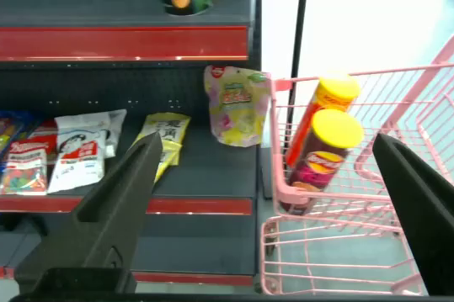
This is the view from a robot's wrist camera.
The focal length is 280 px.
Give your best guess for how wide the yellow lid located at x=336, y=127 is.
About 2.6 inches.
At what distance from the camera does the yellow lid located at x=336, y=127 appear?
It's about 14.7 inches away.
